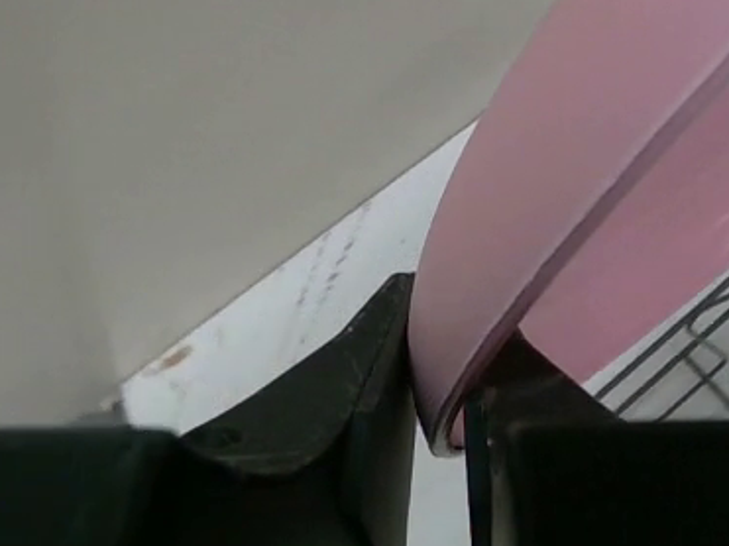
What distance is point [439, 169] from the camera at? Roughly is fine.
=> ~49 cm
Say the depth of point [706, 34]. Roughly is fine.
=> ~6 cm
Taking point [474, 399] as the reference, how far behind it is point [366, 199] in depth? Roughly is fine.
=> ~43 cm
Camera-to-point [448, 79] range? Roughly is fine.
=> ~43 cm
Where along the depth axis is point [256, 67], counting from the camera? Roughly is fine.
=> ~37 cm
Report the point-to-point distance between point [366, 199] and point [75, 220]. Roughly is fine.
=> ~18 cm
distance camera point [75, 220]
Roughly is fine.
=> ~42 cm
